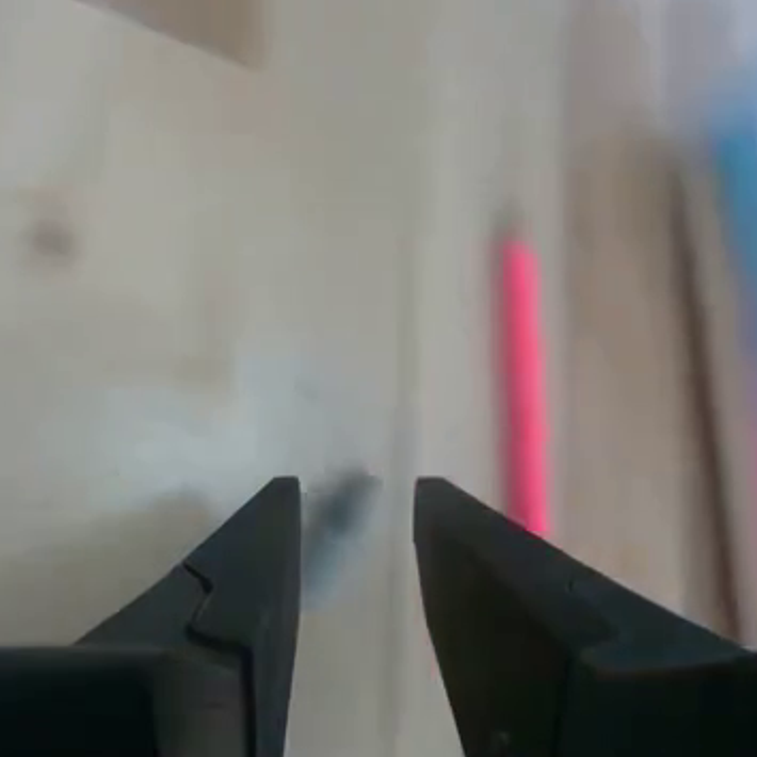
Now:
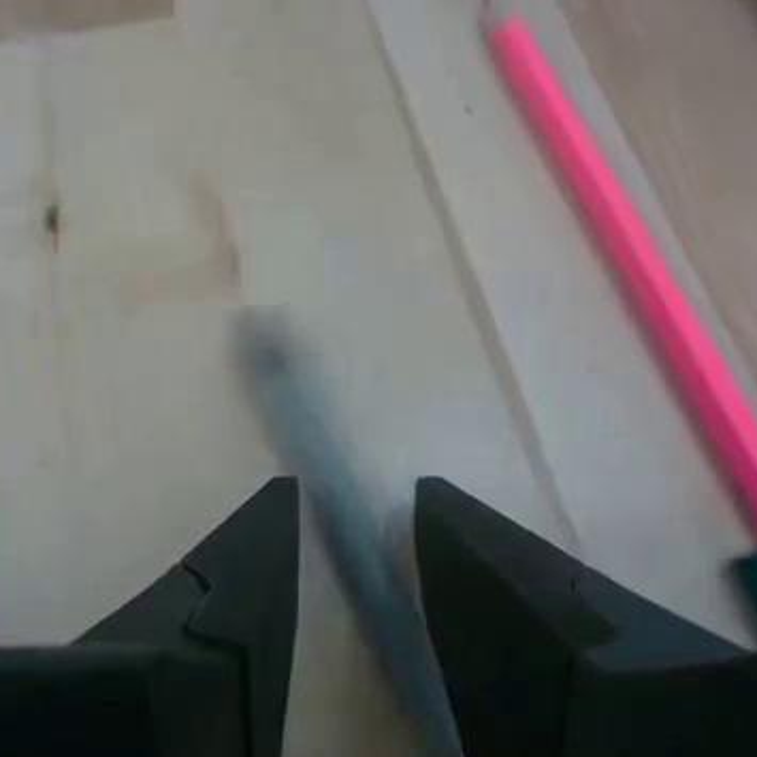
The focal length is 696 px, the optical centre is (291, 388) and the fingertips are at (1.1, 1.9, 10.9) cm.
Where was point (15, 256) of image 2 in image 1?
[3, 269]
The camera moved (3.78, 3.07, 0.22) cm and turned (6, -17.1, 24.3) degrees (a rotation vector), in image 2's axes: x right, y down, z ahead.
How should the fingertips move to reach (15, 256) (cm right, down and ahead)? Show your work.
Same point in image 1: (3, 269)
Lens distortion: small
With the camera's turn undone = (3, 269) rotated by (-6, 17.1, -24.3) degrees = (214, 424)
Shift in x = 214 - 15 = 199 px
Pixels from centre = 214 - 291 = -77 px
Depth = (focal length × move right - pixels from centre × move ahead) / shift = (696 × 3.78 - (-77) × 0.22) / 199 = (2630.88 - (-16.94)) / 199 = 2647.82 / 199 = 13.3 cm
Right of the camera = (x - centre x) × depth / focal length = (15 - 291) × 13.3 / 696 = -5.3 cm
Down from the camera = (y - centre y) × depth / focal length = (256 - 388) × 13.3 / 696 = -2.5 cm
Offset = (right, down, depth) - fingertips = (-5.3, -2.5, 13.3) - (1.1, 1.9, 10.9) = (-6.4, -4.4, 2.4) cm
Between the fingers? no
